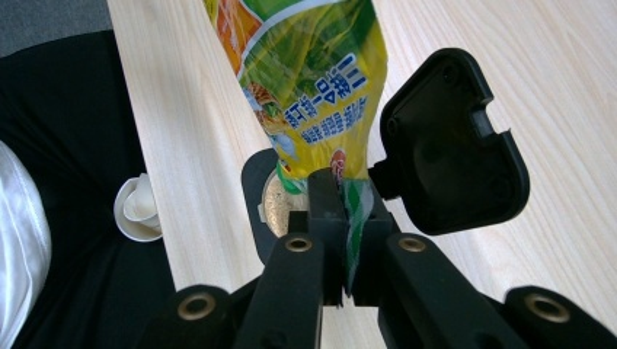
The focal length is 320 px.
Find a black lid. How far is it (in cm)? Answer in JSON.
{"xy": [453, 169], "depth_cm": 13.5}
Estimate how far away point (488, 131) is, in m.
0.12
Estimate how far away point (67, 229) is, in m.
0.32
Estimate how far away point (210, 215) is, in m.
0.26
